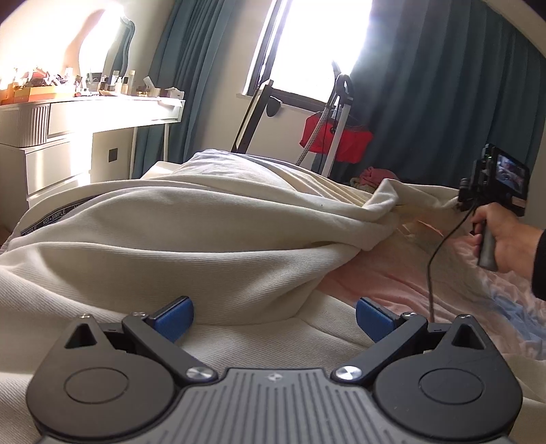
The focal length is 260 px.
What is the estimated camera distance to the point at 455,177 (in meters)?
1.471

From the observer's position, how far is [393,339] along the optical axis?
74 mm

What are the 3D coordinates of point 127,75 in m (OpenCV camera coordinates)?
(-0.953, -1.013, 1.198)

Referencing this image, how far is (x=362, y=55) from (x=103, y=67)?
165.0cm

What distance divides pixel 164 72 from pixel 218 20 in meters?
0.549

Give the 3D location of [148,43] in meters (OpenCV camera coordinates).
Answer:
(-0.924, -1.386, 1.301)

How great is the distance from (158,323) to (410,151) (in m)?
1.810

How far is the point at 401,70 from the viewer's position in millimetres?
1263

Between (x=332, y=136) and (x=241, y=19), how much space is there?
118.4 cm

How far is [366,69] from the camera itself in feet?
4.298

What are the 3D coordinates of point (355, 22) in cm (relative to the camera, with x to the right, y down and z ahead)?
(57.7, -152.2, 129.0)

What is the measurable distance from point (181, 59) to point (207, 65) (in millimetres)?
233

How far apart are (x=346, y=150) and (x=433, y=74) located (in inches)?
36.45

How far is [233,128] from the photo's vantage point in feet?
5.751

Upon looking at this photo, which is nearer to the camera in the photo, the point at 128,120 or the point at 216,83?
the point at 128,120

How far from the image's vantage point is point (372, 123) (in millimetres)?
1464

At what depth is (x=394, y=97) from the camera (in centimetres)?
135.5

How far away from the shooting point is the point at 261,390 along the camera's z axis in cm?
5.3

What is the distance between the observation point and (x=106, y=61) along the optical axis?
3.460 ft

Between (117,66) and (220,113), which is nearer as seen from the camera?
(117,66)

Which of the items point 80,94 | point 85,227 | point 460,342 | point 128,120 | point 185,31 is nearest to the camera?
point 460,342

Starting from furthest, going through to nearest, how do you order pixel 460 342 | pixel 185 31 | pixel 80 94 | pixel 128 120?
1. pixel 185 31
2. pixel 128 120
3. pixel 80 94
4. pixel 460 342

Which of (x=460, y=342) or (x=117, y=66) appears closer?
(x=460, y=342)
